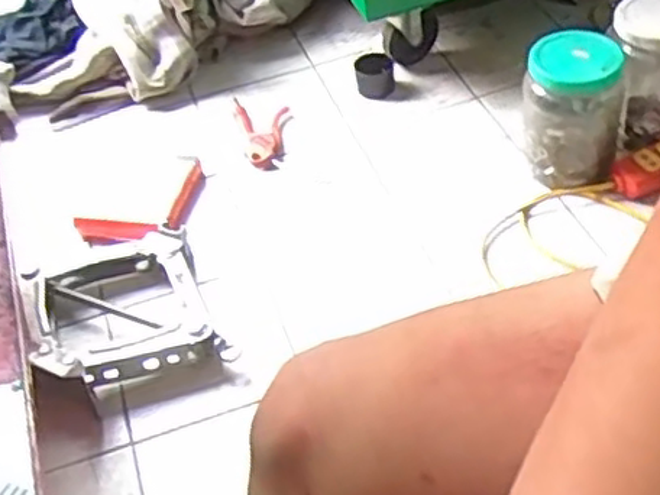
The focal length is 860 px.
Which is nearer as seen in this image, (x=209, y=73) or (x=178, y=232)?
(x=178, y=232)

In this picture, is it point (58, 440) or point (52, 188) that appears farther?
point (52, 188)

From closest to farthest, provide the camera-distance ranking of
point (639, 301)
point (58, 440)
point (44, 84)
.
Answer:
point (639, 301) → point (58, 440) → point (44, 84)

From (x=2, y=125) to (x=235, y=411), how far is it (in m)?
0.586

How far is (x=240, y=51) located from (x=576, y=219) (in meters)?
0.594

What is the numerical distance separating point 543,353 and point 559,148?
2.591 feet

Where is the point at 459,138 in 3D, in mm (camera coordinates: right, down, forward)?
(187, -158, 1241)

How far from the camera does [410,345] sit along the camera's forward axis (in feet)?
1.106

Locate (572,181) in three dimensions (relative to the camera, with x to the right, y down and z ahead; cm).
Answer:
(31.0, -8.4, 109.4)

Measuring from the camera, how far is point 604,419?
250 millimetres

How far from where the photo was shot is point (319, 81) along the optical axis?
132.7 cm

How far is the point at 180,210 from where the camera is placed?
114.6 centimetres

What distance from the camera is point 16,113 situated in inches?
49.67

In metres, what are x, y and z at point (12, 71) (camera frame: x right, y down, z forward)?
(-0.459, -0.254, 1.258)

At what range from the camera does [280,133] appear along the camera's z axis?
123.6 cm

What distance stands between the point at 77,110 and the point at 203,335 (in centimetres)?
50.9

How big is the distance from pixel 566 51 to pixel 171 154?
1.769 feet

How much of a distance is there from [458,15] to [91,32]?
1.836ft

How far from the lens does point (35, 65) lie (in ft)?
4.337

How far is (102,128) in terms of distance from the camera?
1.260m

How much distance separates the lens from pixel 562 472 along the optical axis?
246 mm

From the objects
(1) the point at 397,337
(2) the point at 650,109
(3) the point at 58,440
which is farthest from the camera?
(2) the point at 650,109

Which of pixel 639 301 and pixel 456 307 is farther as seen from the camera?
pixel 456 307
